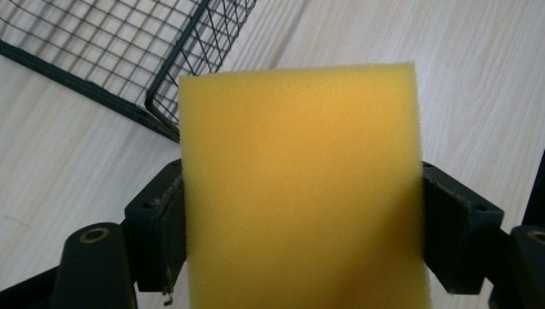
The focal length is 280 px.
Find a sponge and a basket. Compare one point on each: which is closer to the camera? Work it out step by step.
Sponge: pixel (301, 142), depth ~ 7.9 cm
Basket: pixel (111, 48), depth ~ 20.1 cm
Compare the depths: 7.9 < 20.1
Answer: sponge
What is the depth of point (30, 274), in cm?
18.2
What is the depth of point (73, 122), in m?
0.19
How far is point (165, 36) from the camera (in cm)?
20.5
